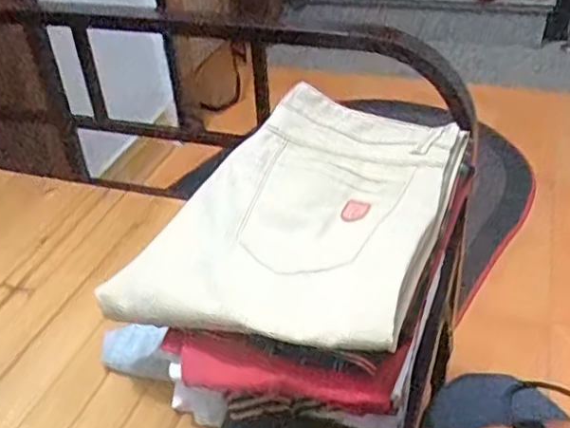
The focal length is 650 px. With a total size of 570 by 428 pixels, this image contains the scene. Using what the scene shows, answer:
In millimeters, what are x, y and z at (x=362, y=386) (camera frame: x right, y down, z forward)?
(62, 137, 513)

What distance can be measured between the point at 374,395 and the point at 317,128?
32.0 centimetres

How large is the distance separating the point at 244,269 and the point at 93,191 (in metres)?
0.46

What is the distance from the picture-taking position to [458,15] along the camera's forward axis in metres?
2.24

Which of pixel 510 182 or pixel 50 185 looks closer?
pixel 50 185

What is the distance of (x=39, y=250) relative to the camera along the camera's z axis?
86.6cm

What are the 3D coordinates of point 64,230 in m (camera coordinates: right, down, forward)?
(-0.301, 0.022, 0.897)

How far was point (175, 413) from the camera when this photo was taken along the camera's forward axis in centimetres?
60.6

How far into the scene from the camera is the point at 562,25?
2.19 metres

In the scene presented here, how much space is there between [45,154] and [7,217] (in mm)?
203

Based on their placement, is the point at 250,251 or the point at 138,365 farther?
the point at 138,365

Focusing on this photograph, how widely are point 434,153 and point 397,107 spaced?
4.407ft

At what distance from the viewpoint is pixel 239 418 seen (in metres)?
0.59

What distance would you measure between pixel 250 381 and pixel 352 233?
165 mm

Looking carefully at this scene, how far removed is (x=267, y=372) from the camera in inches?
21.58

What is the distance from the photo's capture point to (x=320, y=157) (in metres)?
0.69

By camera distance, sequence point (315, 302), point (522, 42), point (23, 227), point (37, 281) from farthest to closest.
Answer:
point (522, 42) → point (23, 227) → point (37, 281) → point (315, 302)

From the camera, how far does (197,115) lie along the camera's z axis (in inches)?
74.27

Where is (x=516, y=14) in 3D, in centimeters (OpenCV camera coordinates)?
(77.5, -66.7, 218.9)

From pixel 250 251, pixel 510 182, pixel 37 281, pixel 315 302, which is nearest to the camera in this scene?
pixel 315 302

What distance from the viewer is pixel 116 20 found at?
843 mm

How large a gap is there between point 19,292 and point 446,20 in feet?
6.21

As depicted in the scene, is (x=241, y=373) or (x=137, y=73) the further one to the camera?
(x=137, y=73)
